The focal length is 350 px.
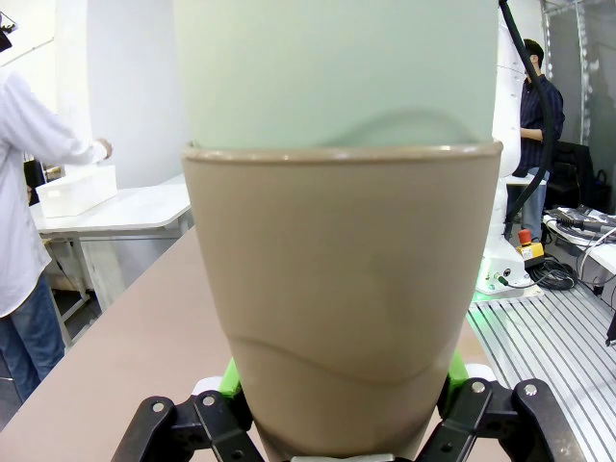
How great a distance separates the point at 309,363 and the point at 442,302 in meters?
0.033

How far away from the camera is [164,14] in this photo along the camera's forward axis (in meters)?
2.156

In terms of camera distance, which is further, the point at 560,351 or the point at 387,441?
the point at 560,351

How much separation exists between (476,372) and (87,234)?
1275mm

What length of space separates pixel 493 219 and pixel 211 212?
0.821 meters

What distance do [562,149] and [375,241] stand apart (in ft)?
10.734

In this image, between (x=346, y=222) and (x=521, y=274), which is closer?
(x=346, y=222)

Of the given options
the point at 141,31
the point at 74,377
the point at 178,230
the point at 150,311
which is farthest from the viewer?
the point at 141,31

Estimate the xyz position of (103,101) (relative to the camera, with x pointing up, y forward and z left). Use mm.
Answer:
(852, 1634, 1222)

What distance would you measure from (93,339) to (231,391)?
494 millimetres

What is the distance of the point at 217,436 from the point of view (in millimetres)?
83

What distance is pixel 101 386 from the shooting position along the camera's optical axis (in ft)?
1.216

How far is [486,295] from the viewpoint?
0.782m

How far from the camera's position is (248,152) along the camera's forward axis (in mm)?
59

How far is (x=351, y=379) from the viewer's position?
78 mm

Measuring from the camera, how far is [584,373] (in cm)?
49.7

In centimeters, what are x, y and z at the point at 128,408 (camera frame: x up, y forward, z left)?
(-18.9, 34.2, 22.0)

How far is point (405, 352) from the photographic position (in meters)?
0.076

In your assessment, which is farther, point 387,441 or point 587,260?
point 587,260

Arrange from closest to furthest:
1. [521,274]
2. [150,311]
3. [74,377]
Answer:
1. [74,377]
2. [150,311]
3. [521,274]

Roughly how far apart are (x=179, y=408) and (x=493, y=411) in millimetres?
94

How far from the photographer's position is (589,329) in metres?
0.612

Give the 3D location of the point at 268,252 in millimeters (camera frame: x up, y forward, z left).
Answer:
(-1, 66, 9)
